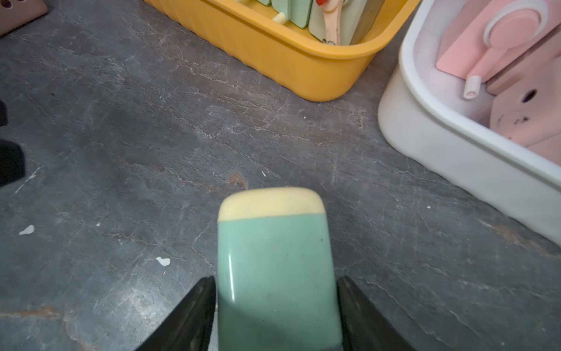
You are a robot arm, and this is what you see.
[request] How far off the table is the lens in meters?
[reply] The camera is at 0.170 metres.
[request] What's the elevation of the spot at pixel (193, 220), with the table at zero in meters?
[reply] It's 0.000 metres up.
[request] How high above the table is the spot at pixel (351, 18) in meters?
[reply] Its height is 0.046 metres.
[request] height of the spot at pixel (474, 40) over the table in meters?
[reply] Its height is 0.043 metres.
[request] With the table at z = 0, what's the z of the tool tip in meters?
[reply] The tips are 0.063 metres up.
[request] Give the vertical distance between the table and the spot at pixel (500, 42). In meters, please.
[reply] Its height is 0.052 metres.
